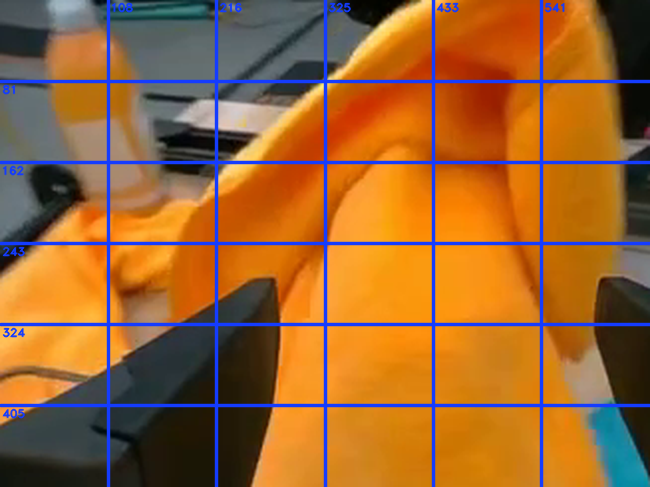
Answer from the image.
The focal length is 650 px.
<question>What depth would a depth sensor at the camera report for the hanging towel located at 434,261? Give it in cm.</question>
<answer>13.4cm.</answer>
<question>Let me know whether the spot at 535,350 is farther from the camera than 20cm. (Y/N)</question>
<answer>N.</answer>
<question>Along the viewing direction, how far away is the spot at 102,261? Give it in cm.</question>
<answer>57.9cm.</answer>
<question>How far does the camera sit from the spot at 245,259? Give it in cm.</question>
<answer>16.5cm.</answer>
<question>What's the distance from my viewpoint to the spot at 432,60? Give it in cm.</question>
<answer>14.0cm.</answer>
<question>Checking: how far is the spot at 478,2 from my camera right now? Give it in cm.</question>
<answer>12.6cm.</answer>
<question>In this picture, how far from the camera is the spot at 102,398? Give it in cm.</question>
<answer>6.8cm.</answer>
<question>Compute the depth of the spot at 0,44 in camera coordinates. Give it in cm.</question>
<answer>400.8cm.</answer>
